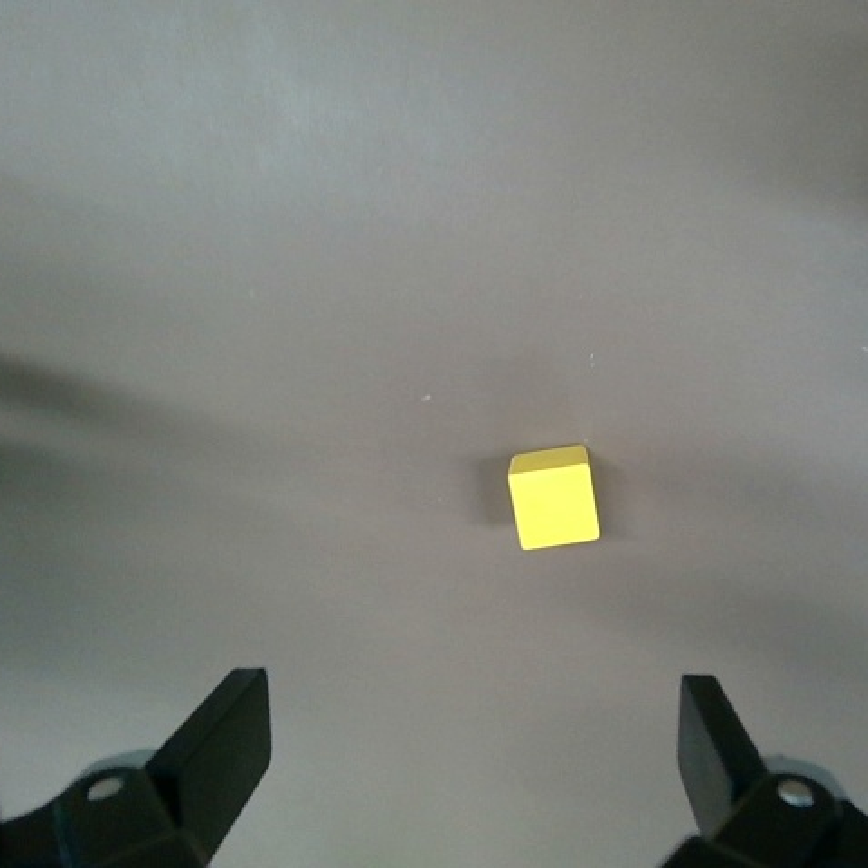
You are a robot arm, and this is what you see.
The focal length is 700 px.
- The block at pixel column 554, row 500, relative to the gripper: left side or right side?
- right
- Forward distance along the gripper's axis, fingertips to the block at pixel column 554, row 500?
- 26 centimeters
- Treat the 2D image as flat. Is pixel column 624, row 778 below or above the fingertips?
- below
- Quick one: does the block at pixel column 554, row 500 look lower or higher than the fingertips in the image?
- higher
